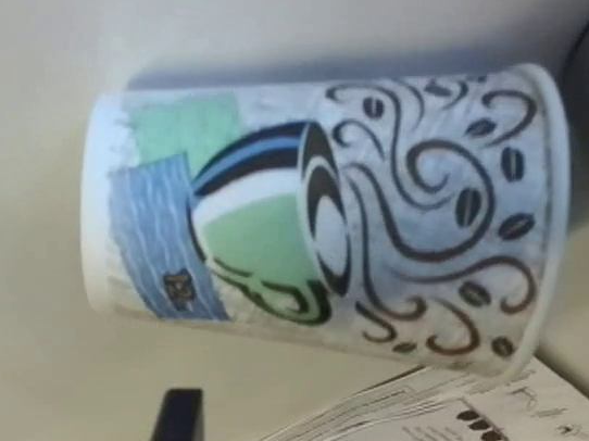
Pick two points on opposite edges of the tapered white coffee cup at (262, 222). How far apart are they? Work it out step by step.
Real size ≈ 12.4 cm
Edge pixels: (82, 222), (567, 222)
Size in pixels = 567 − 82 = 485 px
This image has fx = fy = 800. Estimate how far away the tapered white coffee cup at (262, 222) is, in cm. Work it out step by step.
Depth = focal length × real size ÷ size in pixels = 800 × 12.4 ÷ 485 = 20.5 cm
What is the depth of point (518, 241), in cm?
19.1
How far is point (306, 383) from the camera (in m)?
0.378
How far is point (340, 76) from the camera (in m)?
0.233
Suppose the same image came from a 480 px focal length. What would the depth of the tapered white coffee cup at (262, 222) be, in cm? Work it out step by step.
Depth = focal length × real size ÷ size in pixels = 480 × 12.4 ÷ 485 = 12.3 cm
